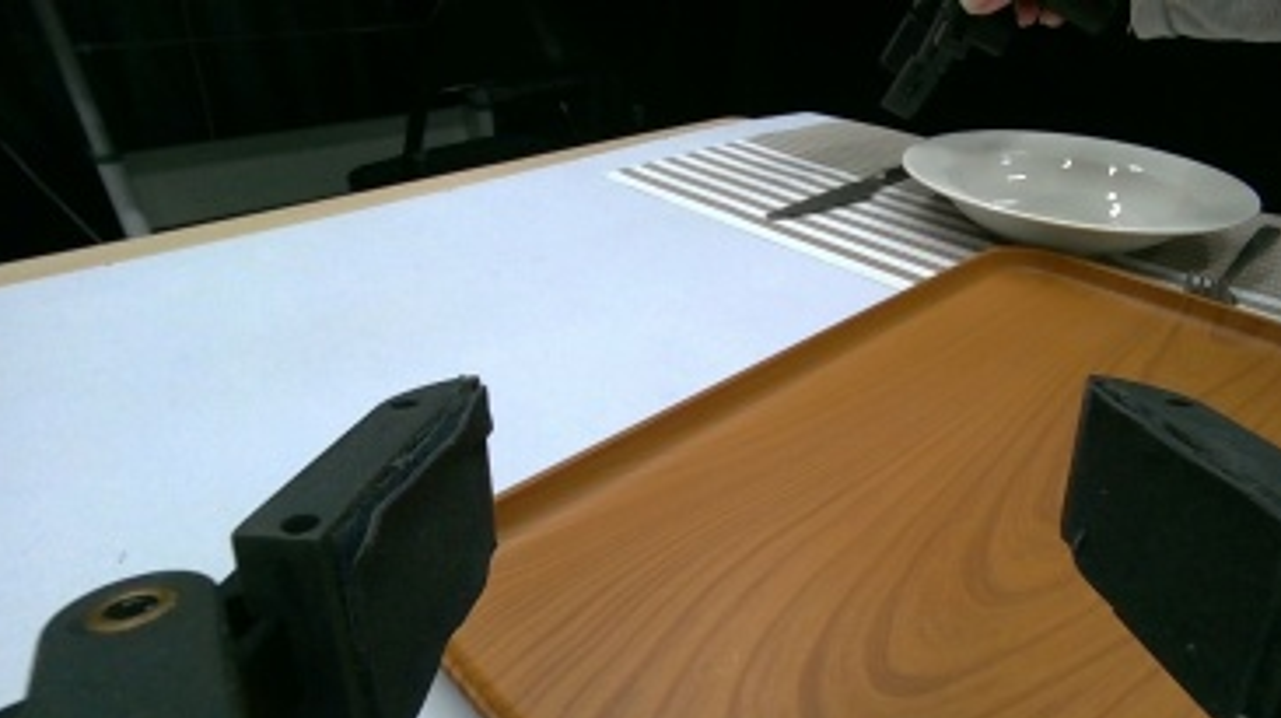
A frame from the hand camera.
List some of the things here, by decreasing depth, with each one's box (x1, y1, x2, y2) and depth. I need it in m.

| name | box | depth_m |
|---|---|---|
| table knife | [766, 165, 910, 221] | 0.539 |
| white plate | [903, 130, 1260, 256] | 0.524 |
| metal fork | [1186, 224, 1281, 305] | 0.405 |

